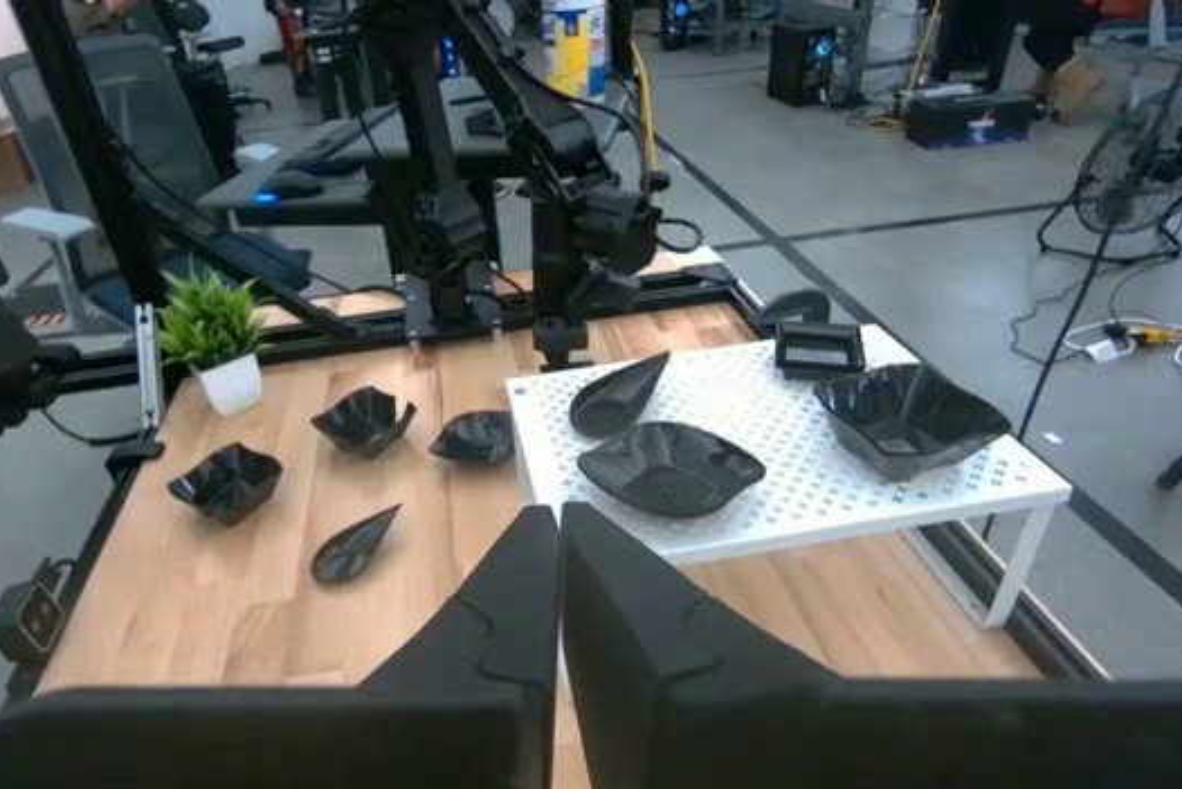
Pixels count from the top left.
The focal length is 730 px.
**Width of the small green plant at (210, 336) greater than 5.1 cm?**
Yes.

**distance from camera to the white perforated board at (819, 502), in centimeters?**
Roughly 44.6 cm.

